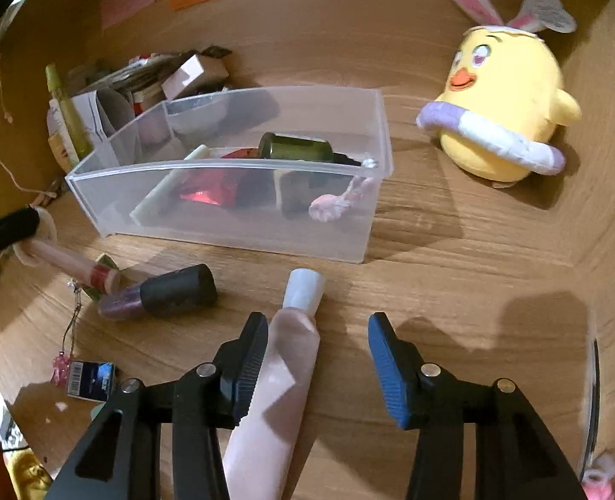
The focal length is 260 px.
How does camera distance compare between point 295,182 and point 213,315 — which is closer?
point 295,182

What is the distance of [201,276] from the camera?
14.0 cm

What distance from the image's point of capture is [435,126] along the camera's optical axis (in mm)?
211

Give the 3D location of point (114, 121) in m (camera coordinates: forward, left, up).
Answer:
(0.256, 0.266, 0.176)

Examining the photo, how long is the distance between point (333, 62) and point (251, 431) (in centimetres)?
39.1

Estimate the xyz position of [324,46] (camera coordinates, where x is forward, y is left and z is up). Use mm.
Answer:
(275, -20, 272)

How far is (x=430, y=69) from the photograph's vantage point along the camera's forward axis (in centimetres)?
26.0

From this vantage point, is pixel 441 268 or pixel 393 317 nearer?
pixel 393 317

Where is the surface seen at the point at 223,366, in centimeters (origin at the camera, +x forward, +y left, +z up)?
(7.7, 2.7, -3.7)

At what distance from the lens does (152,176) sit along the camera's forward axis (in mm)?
142

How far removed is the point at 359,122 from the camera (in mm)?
244

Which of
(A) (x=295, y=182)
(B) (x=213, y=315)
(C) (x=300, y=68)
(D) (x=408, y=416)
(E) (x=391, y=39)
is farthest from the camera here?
(C) (x=300, y=68)

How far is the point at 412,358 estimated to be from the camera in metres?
0.079

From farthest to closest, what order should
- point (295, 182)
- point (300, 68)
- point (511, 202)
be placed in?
point (300, 68) > point (511, 202) > point (295, 182)

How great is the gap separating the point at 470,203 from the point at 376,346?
0.616ft

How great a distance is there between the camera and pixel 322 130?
0.259m

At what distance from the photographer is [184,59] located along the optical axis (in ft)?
0.856

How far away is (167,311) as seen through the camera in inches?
5.35

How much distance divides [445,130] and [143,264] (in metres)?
0.289

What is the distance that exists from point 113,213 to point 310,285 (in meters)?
0.185

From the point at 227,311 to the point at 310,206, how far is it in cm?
8.1

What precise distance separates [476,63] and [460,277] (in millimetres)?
197

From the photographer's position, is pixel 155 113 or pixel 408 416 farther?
pixel 155 113
